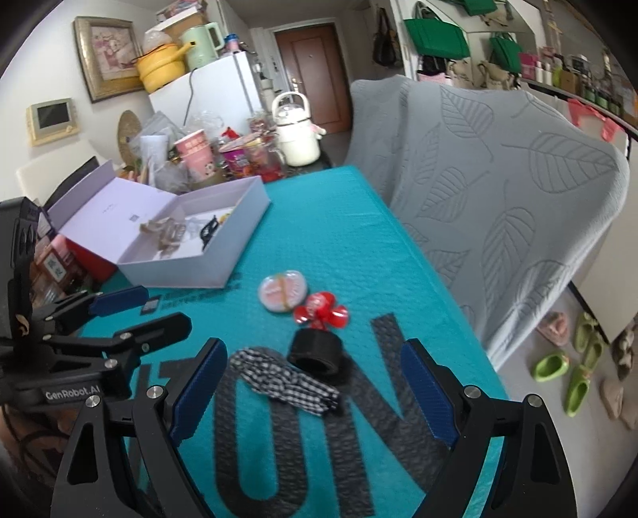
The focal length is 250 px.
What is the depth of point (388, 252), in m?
0.281
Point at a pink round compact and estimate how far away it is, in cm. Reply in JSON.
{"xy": [280, 292], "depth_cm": 26.8}
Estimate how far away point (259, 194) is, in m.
0.414
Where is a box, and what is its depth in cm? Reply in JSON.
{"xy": [116, 212], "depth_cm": 38.7}
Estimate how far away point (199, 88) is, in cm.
78.7
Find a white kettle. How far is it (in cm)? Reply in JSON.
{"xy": [298, 135], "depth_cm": 52.2}
